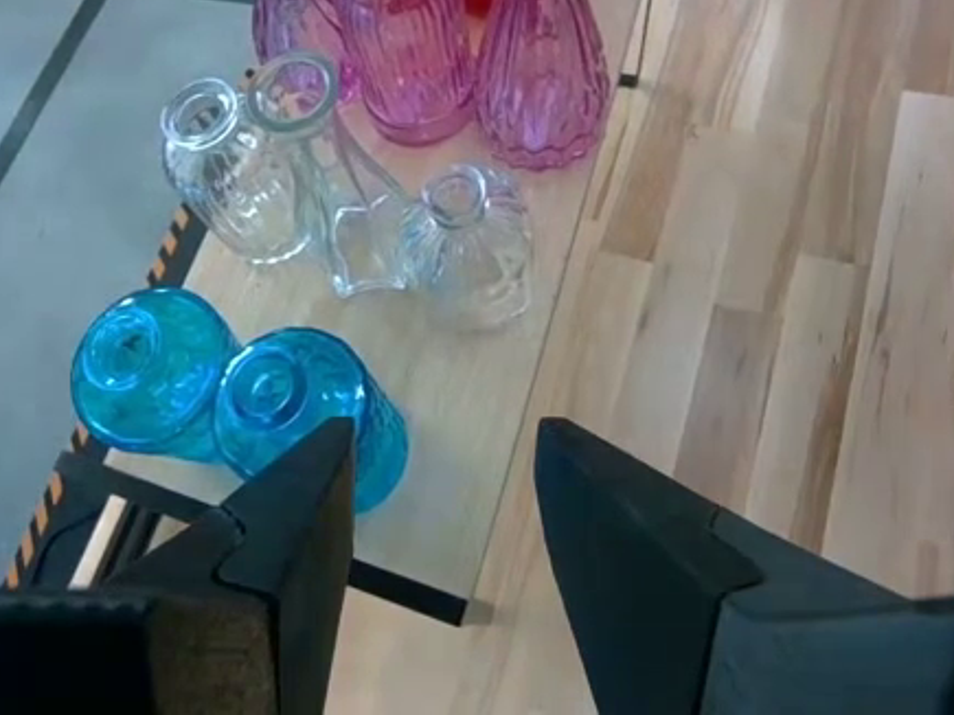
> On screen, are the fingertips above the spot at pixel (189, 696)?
yes
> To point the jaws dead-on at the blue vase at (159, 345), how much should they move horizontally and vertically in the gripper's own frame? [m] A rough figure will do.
0.10 m to the left, then 0.05 m down
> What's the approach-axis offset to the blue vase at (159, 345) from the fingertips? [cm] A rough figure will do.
approx. 16 cm
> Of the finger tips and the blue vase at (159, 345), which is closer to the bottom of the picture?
the finger tips
